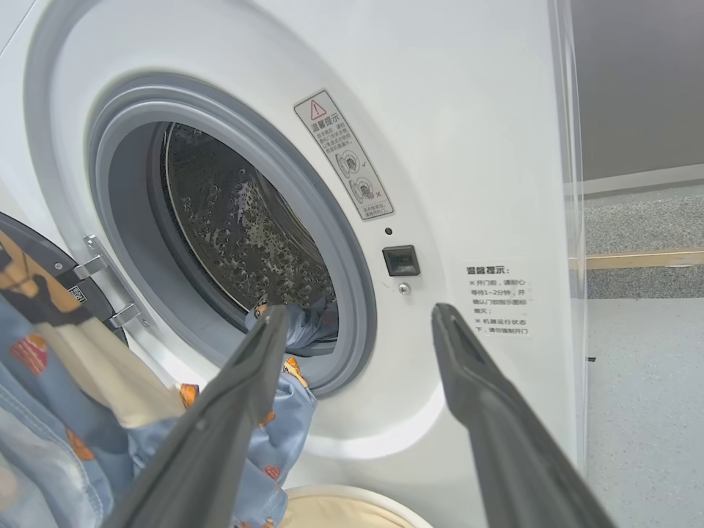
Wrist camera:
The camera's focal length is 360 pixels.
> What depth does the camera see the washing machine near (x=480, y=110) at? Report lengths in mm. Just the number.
159
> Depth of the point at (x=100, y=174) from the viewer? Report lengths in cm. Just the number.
35.4
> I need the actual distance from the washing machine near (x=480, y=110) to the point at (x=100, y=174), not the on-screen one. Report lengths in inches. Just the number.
14.3
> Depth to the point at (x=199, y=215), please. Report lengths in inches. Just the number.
18.7
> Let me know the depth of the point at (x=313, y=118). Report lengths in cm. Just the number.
21.7
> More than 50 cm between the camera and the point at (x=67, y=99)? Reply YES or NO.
NO
